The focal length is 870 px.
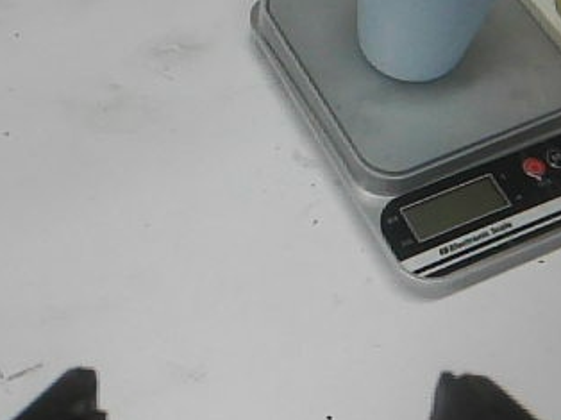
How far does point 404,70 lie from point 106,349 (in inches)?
8.00

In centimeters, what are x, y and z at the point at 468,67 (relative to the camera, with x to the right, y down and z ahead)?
(10.0, -7.6, 46.8)

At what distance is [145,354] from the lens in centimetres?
41.4

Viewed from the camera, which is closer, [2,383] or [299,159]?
[2,383]

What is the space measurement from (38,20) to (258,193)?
6.91 inches

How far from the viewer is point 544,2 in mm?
548

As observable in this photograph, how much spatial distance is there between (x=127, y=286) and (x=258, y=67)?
0.515ft

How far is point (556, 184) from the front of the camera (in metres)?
0.450

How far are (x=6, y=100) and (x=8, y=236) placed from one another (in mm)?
88

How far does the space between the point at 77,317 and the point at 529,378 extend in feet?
0.716

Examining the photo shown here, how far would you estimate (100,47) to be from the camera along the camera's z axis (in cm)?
51.2

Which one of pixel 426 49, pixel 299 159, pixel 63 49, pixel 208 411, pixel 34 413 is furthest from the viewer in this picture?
pixel 63 49

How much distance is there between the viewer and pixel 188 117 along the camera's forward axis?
0.488 meters

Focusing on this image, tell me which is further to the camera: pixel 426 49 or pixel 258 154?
pixel 258 154

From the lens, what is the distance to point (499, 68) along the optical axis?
0.469m

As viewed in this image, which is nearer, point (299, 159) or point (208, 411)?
point (208, 411)

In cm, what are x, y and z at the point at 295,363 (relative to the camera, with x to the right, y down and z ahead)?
(0.7, 7.3, 41.4)

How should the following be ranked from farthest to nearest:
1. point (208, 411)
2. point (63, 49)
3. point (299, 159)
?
point (63, 49) → point (299, 159) → point (208, 411)

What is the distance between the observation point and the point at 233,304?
0.429m

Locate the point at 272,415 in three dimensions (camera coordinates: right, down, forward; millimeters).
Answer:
(-4, 95, 401)

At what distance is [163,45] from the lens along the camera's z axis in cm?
51.5

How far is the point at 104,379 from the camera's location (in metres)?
0.407

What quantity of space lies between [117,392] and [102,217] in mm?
96
